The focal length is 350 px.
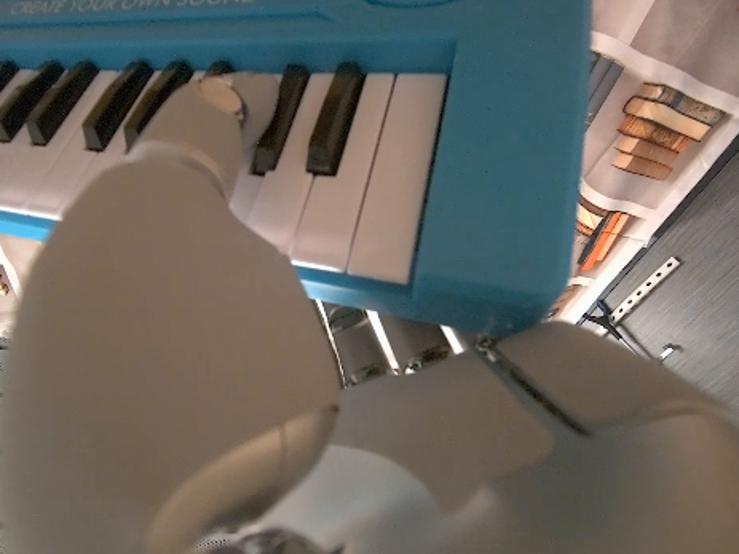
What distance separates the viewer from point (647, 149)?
0.583m

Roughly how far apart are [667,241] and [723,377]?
495mm

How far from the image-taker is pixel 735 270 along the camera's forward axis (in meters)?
1.393

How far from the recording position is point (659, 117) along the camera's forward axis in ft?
1.828

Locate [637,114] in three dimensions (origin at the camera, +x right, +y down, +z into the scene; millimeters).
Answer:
(357, -203, 549)

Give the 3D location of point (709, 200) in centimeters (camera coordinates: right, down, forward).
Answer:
(121.3, -25.3, 150.0)

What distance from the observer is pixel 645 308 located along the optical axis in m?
1.640

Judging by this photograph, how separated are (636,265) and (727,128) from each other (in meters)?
1.268

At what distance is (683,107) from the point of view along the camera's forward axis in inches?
22.06

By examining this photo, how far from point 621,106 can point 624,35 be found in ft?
0.263

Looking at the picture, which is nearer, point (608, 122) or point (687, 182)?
point (608, 122)

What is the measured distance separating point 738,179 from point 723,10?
1.235 m

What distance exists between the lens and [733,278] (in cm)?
139.4

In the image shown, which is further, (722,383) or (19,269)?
(722,383)

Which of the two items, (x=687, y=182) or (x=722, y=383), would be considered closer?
(x=687, y=182)

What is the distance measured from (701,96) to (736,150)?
1.218 metres

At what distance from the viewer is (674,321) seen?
153.9 centimetres

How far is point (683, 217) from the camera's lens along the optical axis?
1.564 m

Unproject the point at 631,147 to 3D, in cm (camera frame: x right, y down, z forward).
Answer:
(36.5, -16.8, 57.2)

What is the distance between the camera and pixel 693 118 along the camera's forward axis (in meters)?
0.576

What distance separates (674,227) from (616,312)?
1.211 ft
